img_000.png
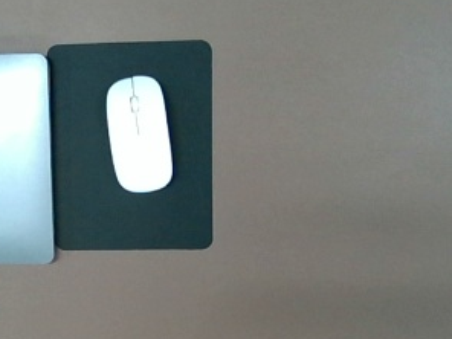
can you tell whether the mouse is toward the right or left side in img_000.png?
left

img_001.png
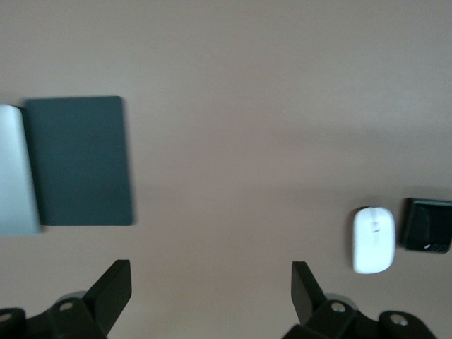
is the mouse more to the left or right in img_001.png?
right

